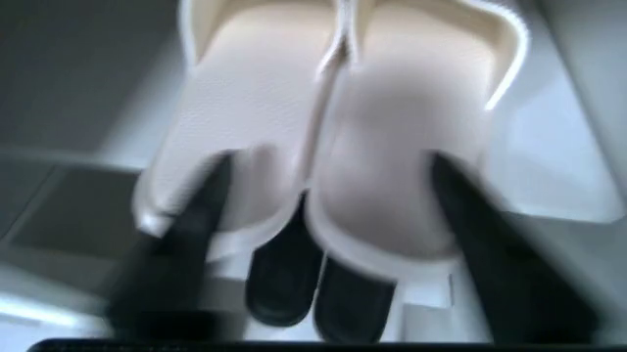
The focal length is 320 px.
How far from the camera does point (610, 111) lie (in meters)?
0.261

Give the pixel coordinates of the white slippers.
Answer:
(343, 127)
